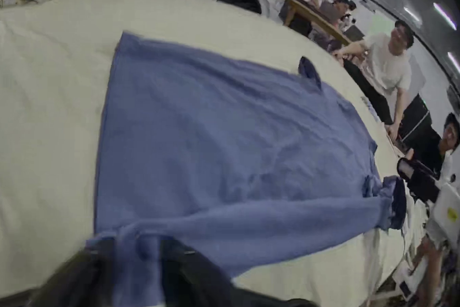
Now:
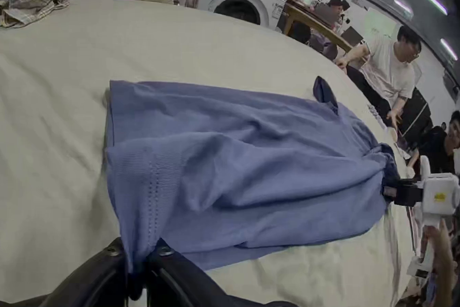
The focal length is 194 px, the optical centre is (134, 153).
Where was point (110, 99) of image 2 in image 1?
[116, 57]
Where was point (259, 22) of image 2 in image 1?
[260, 12]
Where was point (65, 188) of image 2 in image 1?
[78, 113]
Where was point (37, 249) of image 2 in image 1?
[51, 156]
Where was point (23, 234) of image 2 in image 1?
[40, 146]
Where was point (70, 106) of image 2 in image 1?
[83, 61]
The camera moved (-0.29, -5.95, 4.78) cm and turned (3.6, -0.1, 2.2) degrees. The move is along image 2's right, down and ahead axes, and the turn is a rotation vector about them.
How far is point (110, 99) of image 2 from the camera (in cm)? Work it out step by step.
Match in image 1: (116, 57)
Lens distortion: too large to triangulate
Depth by eye ≈ 22.8 cm
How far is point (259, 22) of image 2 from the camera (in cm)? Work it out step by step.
Match in image 1: (260, 12)
Lens distortion: too large to triangulate
Depth by eye ≈ 94.7 cm
